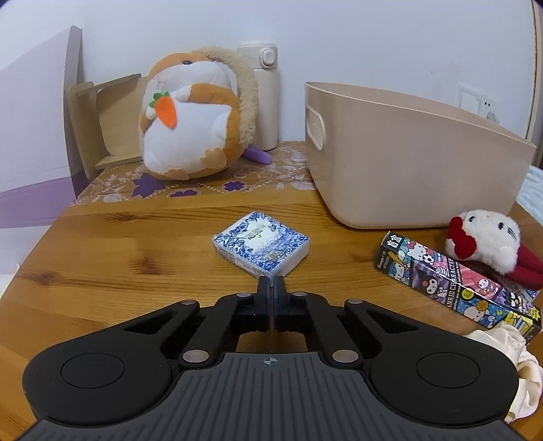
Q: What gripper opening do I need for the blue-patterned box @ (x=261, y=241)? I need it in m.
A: Best guess: 0.06 meters.
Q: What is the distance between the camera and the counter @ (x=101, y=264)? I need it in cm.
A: Close to 19 centimeters.
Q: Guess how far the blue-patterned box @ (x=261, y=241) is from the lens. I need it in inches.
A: Roughly 7 inches.
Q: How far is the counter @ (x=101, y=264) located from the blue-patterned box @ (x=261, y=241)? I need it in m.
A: approx 0.15 meters
